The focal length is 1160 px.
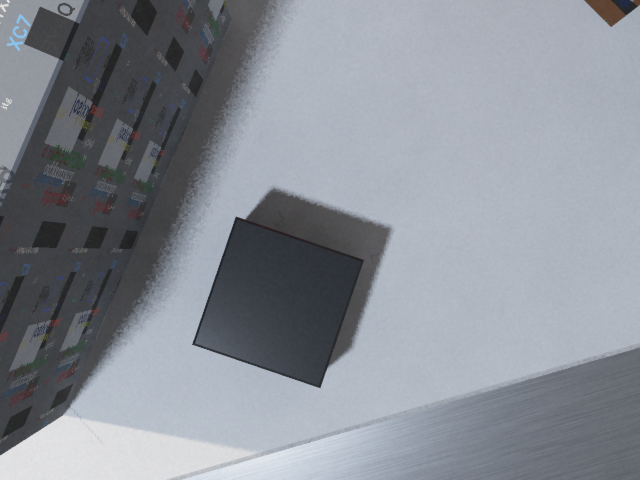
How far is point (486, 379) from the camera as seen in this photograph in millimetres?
430

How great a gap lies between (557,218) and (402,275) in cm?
6.1

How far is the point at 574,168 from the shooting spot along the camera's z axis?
43.0 cm

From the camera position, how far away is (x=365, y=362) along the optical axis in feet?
1.409

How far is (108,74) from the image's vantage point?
0.916 ft

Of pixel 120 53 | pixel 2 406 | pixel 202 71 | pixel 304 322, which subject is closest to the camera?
pixel 120 53

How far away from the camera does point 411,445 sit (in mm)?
1068

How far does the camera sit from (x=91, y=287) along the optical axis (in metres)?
0.376

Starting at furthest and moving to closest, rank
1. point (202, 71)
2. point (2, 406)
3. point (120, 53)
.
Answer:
point (202, 71)
point (2, 406)
point (120, 53)

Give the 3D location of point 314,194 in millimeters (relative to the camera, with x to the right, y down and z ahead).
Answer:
(-2, -17, 430)

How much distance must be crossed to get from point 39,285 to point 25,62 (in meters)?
0.082

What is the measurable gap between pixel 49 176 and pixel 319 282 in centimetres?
13.8

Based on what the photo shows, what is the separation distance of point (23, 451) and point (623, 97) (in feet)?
0.846

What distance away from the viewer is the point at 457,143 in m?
0.430

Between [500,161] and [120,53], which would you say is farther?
[500,161]

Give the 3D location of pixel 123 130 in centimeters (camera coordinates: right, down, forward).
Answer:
(-5.5, -3.0, 32.3)

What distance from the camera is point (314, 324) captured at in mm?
385

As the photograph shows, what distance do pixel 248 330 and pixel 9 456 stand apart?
0.113m

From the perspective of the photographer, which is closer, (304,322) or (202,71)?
(304,322)

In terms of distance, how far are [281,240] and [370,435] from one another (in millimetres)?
709

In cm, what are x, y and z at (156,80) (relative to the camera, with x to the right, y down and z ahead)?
(-4.8, -4.7, 33.9)

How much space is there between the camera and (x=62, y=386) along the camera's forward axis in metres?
0.401
